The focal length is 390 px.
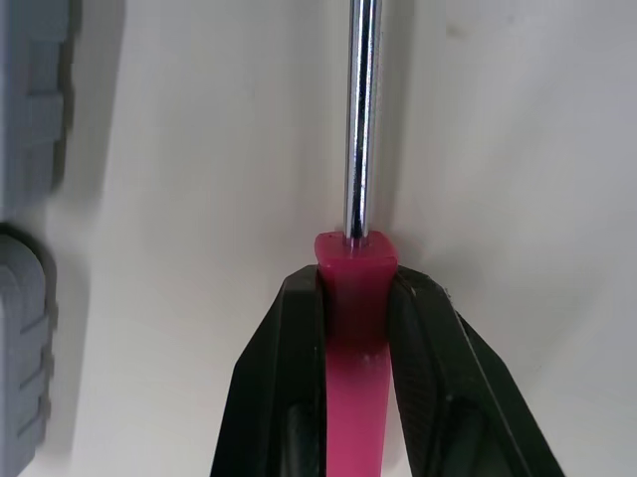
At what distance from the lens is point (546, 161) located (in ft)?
0.288

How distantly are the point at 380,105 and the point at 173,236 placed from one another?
0.065 m

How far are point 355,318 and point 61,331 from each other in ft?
0.326

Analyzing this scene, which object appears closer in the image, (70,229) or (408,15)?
(408,15)

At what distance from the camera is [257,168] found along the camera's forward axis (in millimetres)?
98

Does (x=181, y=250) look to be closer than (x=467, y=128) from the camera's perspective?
No

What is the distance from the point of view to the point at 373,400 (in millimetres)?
97

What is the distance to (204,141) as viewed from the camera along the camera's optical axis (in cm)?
9.8

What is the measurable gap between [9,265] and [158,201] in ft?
0.130

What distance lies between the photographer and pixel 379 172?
94 mm

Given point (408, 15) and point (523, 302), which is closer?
point (408, 15)

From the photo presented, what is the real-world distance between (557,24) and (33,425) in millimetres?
188

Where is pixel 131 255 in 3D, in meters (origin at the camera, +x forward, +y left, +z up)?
(0.111, 0.054, -0.005)

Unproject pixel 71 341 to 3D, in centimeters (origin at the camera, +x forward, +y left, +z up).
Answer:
(12.6, 8.1, -3.3)

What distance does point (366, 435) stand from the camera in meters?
0.102

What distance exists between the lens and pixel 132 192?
0.337 feet

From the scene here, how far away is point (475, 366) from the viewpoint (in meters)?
0.063

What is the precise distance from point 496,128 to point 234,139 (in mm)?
61

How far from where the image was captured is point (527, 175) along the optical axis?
3.52 inches

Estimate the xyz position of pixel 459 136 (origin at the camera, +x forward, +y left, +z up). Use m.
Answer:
(0.088, -0.031, 0.023)

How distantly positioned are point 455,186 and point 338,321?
42mm
